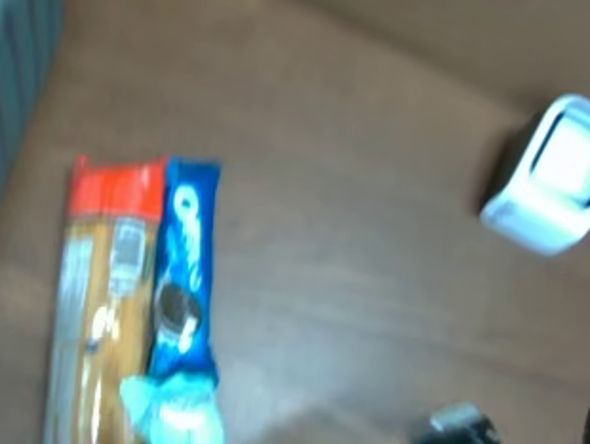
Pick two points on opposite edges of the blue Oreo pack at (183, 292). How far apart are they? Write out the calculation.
True span ≈ 17.8 cm
Endpoints: (182, 371), (186, 161)
Span in pixels = √((186 - 182)² + (371 - 161)²) = 210 px
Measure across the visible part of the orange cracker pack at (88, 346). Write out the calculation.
True span ≈ 7.2 cm
Endpoints: (52, 345), (147, 350)
Span in pixels = √((147 - 52)² + (350 - 345)²) = 95 px
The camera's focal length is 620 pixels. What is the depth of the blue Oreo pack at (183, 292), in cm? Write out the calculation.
Depth = focal length · true span / span in pixels = 620 · 17.8 / 210 = 52.6 cm
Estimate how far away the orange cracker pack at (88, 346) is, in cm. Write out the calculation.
Depth = focal length · true span / span in pixels = 620 · 7.2 / 95 = 47.0 cm
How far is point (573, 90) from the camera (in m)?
0.64
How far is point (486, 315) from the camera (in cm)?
59.6
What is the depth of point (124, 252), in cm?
49.4
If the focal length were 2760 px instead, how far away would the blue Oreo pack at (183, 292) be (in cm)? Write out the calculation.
Depth = focal length · true span / span in pixels = 2760 · 17.8 / 210 = 233.9 cm
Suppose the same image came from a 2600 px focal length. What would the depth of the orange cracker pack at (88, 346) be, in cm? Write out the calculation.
Depth = focal length · true span / span in pixels = 2600 · 7.2 / 95 = 197.1 cm
